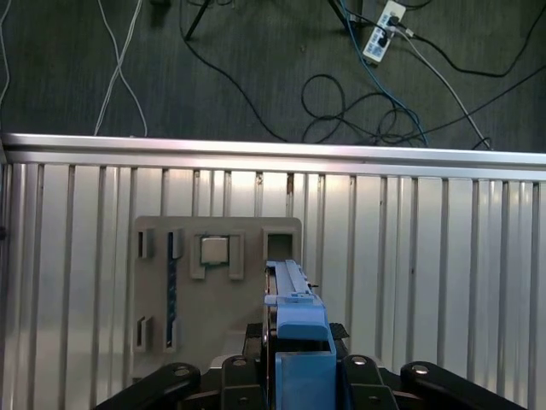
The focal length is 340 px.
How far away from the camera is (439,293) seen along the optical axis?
0.435 metres

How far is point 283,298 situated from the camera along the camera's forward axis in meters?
0.146

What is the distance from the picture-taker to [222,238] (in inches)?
16.31

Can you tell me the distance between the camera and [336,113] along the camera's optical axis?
1.286 meters

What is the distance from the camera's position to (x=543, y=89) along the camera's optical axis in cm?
130.0

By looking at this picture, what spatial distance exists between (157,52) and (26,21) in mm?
523

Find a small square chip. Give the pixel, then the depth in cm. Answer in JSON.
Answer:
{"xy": [214, 249], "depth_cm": 41.2}

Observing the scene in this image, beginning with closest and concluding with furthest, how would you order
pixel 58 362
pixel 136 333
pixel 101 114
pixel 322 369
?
pixel 322 369 → pixel 136 333 → pixel 58 362 → pixel 101 114

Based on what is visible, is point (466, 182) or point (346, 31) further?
point (346, 31)

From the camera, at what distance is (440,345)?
0.431 meters

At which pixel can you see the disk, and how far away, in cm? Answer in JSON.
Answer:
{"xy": [292, 295], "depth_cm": 15.1}

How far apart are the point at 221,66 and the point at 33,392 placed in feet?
3.811

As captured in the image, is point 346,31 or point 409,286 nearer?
point 409,286

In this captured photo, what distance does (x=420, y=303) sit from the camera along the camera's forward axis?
43.0 cm

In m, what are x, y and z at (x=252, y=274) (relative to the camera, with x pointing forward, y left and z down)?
(0.420, 0.023, 0.081)

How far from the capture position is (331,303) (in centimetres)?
43.0

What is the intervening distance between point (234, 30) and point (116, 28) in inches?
17.90

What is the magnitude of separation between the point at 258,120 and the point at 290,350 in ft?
4.011

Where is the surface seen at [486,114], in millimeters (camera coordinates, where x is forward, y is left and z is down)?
(1297, -835, -366)
